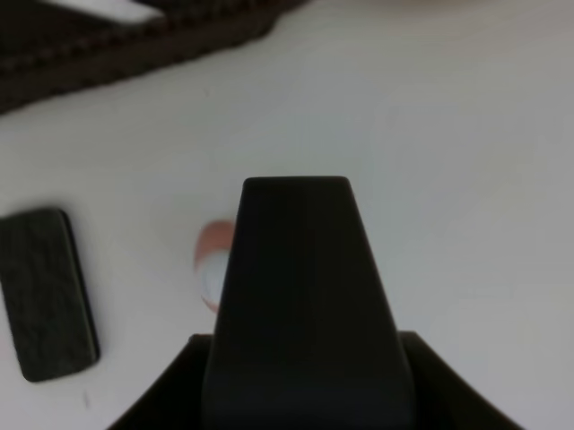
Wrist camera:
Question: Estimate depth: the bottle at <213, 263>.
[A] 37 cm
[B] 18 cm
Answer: A

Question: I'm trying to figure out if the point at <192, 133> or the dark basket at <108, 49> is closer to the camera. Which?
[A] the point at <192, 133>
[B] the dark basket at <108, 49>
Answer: B

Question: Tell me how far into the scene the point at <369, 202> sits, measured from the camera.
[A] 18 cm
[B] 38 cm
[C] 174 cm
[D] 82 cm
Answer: B

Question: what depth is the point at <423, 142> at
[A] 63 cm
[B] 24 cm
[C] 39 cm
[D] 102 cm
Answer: C

